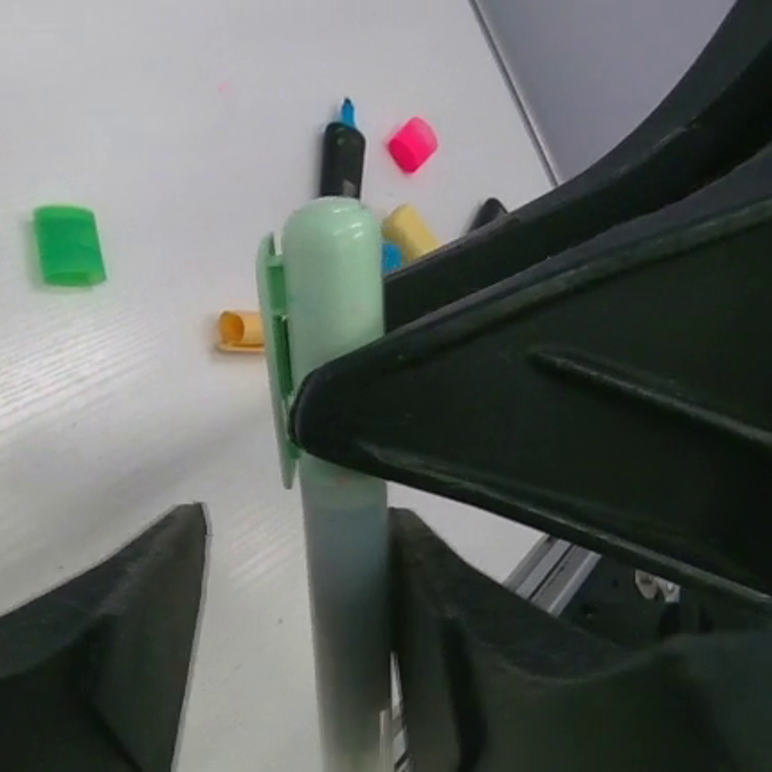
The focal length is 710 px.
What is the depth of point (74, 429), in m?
0.290
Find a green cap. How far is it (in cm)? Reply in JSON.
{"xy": [65, 229], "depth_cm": 29.1}
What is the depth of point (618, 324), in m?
0.100
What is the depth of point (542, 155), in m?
0.576
